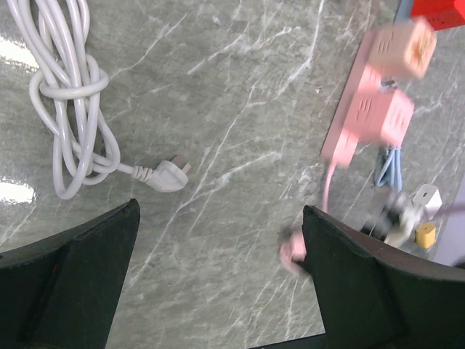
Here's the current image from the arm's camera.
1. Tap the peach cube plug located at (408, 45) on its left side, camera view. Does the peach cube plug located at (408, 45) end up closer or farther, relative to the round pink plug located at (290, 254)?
farther
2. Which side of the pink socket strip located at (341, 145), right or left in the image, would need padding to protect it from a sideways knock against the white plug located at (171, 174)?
left
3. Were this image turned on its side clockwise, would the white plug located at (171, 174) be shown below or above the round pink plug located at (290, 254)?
above
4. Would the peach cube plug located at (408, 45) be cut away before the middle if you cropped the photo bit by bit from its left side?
no
